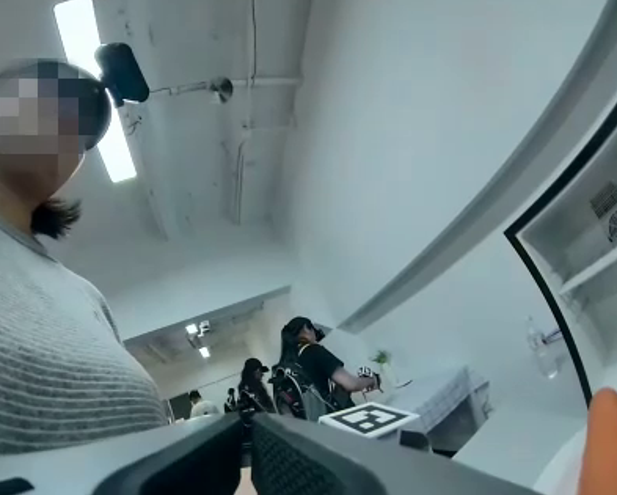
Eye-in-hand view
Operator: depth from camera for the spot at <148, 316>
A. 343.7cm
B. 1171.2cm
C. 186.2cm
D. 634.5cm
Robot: C
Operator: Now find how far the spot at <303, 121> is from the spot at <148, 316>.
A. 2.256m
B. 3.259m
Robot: A
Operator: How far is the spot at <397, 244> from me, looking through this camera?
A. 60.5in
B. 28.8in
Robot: A
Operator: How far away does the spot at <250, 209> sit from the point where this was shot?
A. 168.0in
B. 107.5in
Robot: B
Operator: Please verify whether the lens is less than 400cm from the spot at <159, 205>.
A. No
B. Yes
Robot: B
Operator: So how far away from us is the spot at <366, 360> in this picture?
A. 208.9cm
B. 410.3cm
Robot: A
